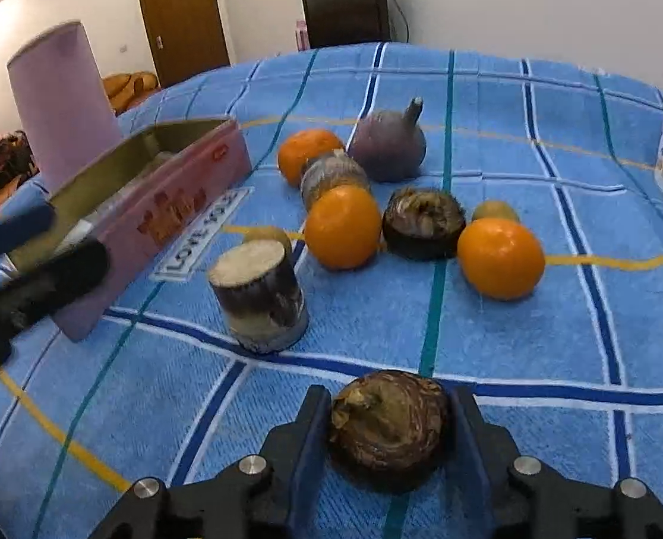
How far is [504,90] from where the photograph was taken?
286mm

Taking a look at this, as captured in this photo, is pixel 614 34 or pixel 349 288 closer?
pixel 349 288

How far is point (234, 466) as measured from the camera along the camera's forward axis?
0.074 meters

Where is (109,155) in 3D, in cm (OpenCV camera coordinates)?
(-22.6, -11.6, 30.5)

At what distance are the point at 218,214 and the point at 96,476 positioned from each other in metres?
0.183

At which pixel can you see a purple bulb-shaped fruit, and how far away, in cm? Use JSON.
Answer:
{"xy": [387, 144], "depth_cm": 21.8}

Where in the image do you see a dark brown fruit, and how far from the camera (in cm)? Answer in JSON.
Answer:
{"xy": [390, 418], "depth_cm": 9.7}

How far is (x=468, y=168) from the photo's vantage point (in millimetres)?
237

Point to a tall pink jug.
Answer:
[65,100]

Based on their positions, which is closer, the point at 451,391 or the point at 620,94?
the point at 451,391

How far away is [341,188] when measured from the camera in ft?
0.579

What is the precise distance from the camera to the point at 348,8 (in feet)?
5.132

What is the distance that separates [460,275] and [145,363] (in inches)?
6.25

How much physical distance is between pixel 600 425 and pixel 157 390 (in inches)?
7.18

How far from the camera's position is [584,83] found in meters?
0.258

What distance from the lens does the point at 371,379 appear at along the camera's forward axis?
108mm

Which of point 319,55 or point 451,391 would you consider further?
point 319,55

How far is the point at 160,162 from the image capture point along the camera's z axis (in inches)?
13.64

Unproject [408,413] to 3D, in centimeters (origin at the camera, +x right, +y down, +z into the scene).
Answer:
(2.1, 4.1, 9.8)

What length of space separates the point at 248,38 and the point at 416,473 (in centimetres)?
402.8
